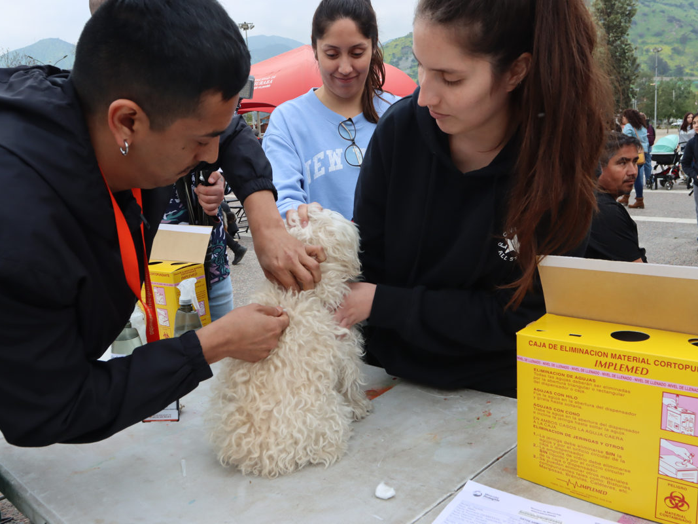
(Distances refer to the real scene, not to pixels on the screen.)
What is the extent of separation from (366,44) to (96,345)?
5.96 feet

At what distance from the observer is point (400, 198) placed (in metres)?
1.53

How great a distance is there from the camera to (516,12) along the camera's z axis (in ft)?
3.97

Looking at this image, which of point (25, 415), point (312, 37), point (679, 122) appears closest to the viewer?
point (25, 415)

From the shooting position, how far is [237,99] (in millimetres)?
1045

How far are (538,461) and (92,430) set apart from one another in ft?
2.87

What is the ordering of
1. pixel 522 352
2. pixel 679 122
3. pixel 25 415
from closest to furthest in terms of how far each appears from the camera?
1. pixel 25 415
2. pixel 522 352
3. pixel 679 122

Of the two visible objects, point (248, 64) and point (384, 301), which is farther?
point (384, 301)

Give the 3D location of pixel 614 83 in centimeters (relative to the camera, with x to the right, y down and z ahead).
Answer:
(73, -49, 150)

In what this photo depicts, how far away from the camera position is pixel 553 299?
1.16 meters

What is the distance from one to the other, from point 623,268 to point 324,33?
1759 millimetres

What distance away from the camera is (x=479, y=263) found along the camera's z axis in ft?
4.79

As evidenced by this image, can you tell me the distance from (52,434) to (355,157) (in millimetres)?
1820

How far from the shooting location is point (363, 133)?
8.30 feet

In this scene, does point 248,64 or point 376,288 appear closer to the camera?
point 248,64

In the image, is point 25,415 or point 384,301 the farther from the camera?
point 384,301

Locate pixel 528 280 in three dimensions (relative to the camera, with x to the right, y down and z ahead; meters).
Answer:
(0.43, 0.04, 1.30)

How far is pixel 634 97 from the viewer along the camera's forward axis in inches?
1272

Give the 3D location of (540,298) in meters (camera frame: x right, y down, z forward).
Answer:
(0.51, 0.10, 1.44)

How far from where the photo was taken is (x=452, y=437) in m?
1.29

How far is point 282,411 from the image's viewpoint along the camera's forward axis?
1172mm

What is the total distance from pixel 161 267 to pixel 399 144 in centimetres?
113

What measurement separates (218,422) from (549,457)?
0.72 m
